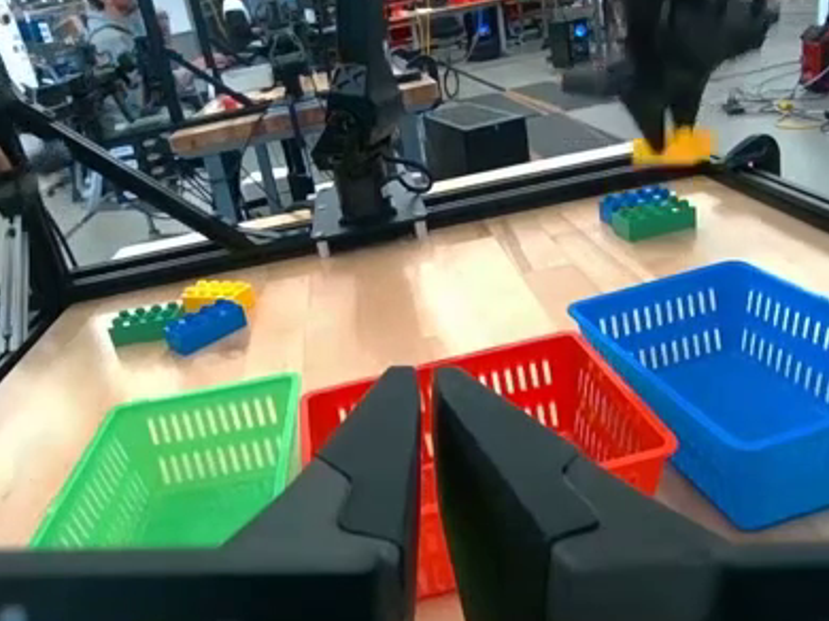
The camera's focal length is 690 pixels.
Input: How far laterally do the gripper fingers have to travel to be aligned with the green basket at <188, 460>? No need to be exact. Reply in plain English.
Output: Around 114 mm to the left.
Input: How far do I shift left or right to line up with the red basket at <547, 371>? No need to be exact. Reply in plain English.
Output: Around 87 mm to the right.
Input: How far does the hand need to go straight ahead to be even with the red basket at <547, 371>? No need to be exact. Reply in plain English.
Output: I'd say 235 mm.
Input: As the gripper's camera sees it, which way, up or down, to aim at the green basket at <188, 460>? Reply in plain English.
Output: Needs to go down.
